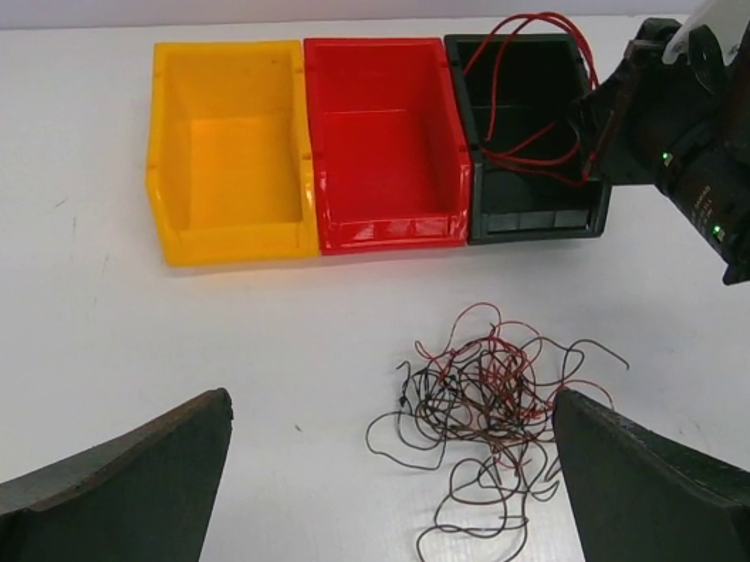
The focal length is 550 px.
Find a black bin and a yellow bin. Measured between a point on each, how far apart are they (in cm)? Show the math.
Black bin: at (517, 207), depth ~ 47.7 cm
Yellow bin: at (230, 173), depth ~ 49.3 cm
Difference in the image plane ~ 25.8 cm
Depth difference = 49.3 - 47.7 = 1.6 cm
Total distance = sqrt(difference in the image plane**2 + depth difference**2) = sqrt(25.8**2 + 1.6**2) = 25.8 cm
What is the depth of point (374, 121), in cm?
52.3
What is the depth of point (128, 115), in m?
0.52
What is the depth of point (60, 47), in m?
0.54
